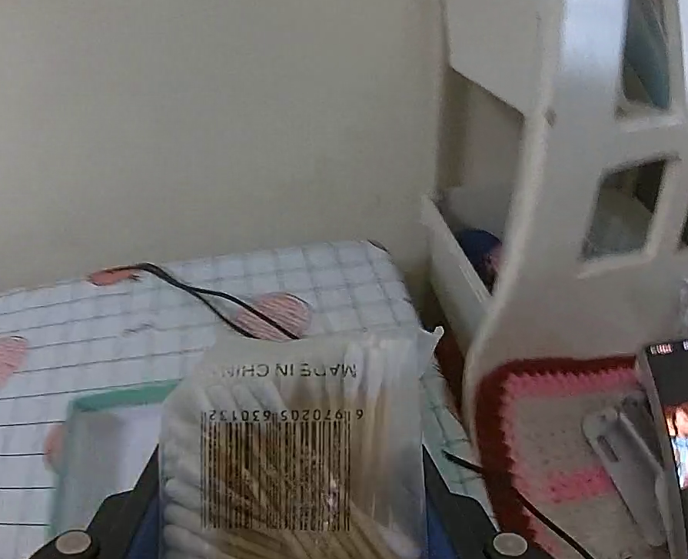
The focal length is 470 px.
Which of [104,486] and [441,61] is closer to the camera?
[104,486]

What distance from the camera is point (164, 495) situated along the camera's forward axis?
87mm

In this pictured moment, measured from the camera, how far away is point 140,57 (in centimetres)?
33.4

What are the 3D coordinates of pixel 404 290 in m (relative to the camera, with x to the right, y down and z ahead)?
(0.048, 0.008, 0.374)

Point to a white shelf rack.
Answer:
[662,93]

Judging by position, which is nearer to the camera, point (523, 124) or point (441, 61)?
point (441, 61)

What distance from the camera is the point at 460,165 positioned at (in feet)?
1.454

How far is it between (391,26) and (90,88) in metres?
0.259

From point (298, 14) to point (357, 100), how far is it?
0.302 ft

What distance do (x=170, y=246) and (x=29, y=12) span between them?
263mm

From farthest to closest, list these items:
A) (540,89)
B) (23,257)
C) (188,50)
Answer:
(23,257)
(188,50)
(540,89)

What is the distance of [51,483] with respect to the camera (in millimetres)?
233

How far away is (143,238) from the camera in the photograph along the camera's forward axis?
1.398 feet

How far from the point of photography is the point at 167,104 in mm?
363

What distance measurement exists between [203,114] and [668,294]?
0.387 m

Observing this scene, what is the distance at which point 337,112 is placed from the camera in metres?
0.399

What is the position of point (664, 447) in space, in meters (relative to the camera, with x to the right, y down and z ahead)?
(0.187, 0.088, 0.212)

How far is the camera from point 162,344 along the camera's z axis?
33.0cm

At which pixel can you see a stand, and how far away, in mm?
[626, 465], 243 mm
